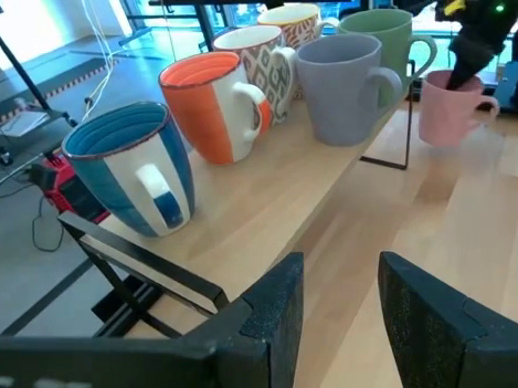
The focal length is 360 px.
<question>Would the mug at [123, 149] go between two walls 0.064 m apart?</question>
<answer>no</answer>
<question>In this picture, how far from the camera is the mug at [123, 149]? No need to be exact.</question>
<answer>27 cm</answer>
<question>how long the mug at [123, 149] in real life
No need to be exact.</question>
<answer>12 cm</answer>
